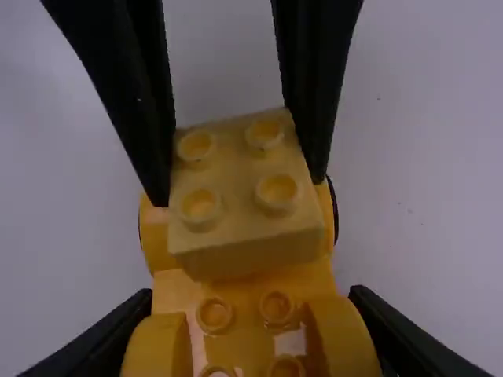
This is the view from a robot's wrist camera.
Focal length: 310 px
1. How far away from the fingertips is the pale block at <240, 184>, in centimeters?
Something like 4.2 cm.
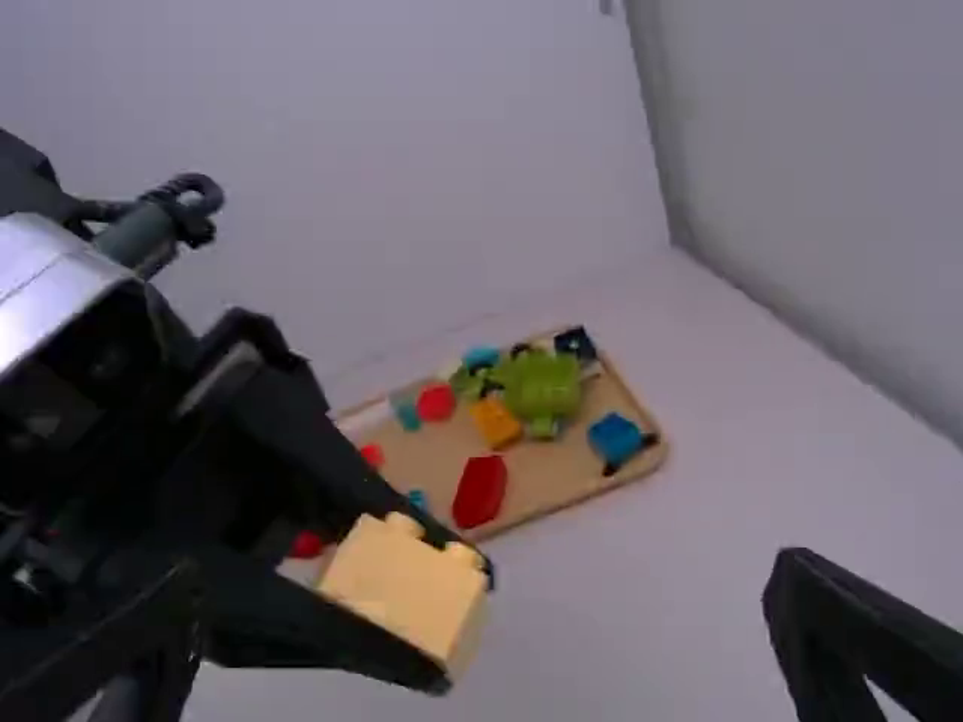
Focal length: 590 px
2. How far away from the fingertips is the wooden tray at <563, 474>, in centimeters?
Something like 41.2 cm.
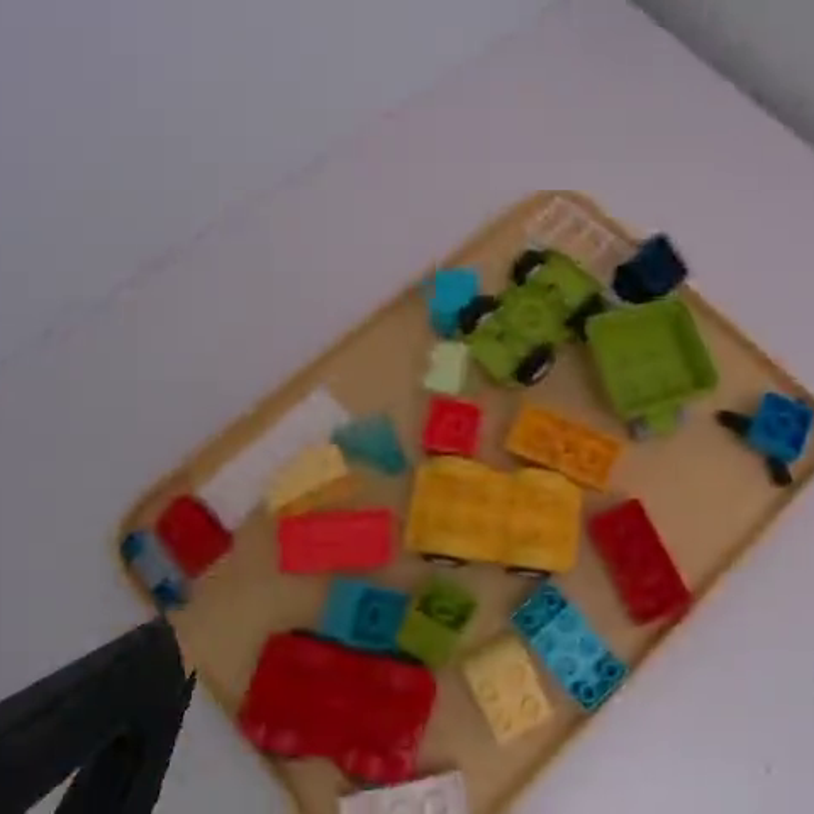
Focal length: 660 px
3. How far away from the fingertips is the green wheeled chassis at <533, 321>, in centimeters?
Something like 33.6 cm.
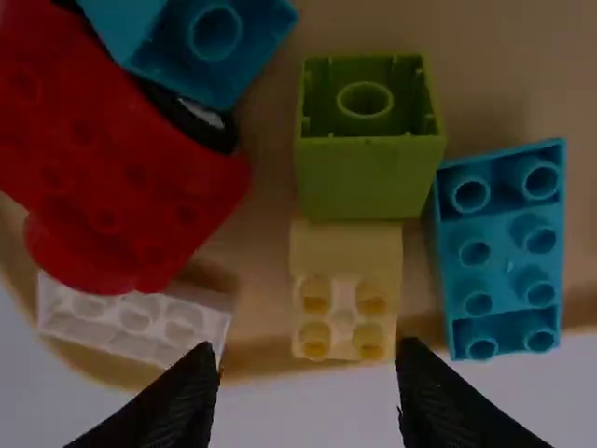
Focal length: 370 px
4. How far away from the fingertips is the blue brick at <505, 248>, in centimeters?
Something like 6.0 cm.
